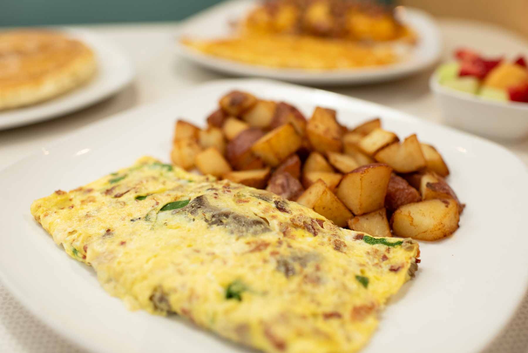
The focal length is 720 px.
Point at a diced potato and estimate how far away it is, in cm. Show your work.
Pixel: (426, 219)
Edge pixels: (390, 224), (458, 215)
Span in the image = √((458 - 390)² + (224 - 215)²) = 69 px
Actual span ≈ 3.2 cm
Distance = focal length × actual span / span in the image = 720 × 3.2 / 69 = 33.4 cm
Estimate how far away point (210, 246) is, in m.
0.30
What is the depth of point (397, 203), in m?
0.35
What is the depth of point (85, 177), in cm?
38.6
